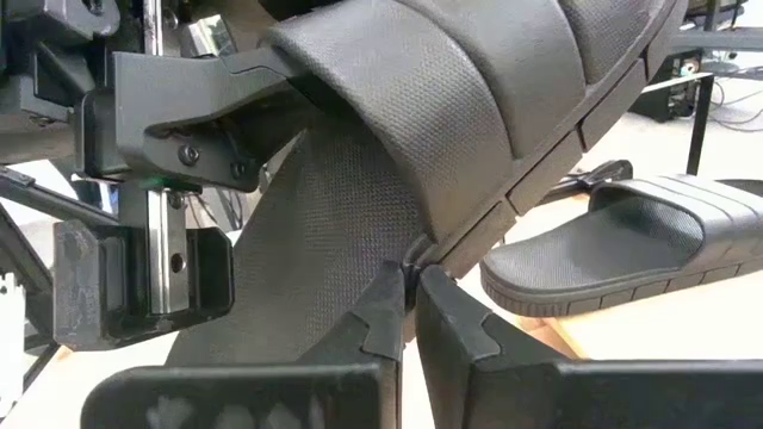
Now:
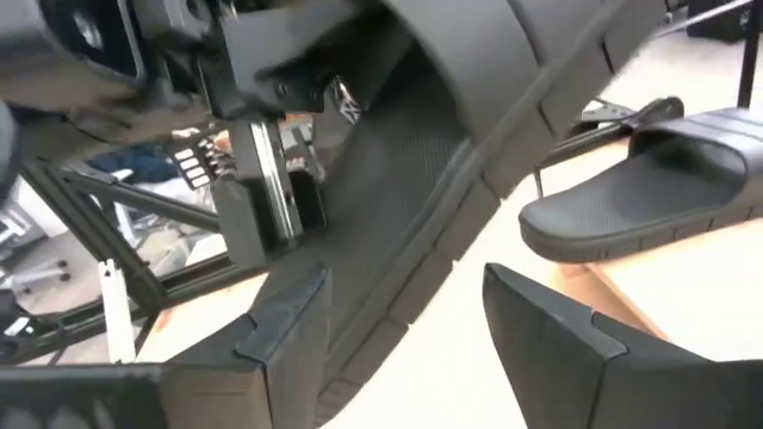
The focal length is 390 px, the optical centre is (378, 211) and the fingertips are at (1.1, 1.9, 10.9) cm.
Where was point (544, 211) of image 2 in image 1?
[505, 259]
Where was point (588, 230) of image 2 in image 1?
[549, 283]
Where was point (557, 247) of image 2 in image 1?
[518, 298]
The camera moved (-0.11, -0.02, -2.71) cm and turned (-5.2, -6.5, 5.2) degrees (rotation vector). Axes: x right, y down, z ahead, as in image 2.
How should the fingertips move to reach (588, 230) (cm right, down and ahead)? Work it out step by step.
Same point in image 1: (549, 283)
Lens distortion: small
Corrected for the turn = (549, 283) rotated by (5.2, 6.5, -5.2) degrees = (607, 232)
Shift in x = 607 − 588 = 19 px
Pixels from centre = 607 − 378 = 229 px
Depth = (focal length × move right − pixels from centre × move ahead) ÷ shift = (390 × (-0.11) − 229 × (-2.71)) ÷ 19 = (-42.9 − (-620.59)) ÷ 19 = 577.69 ÷ 19 = 30.4 cm
Right of the camera = (x − centre x) × depth ÷ focal length = (588 − 378) × 30.4 ÷ 390 = 16.4 cm
Down from the camera = (y − centre y) × depth ÷ focal length = (230 − 211) × 30.4 ÷ 390 = 1.5 cm
From the fingertips = (right, down, depth) − fingertips = (16.4, 1.5, 30.4) − (1.1, 1.9, 10.9) = (15.3, -0.4, 19.5) cm
Is that point where the fingertips would close? no
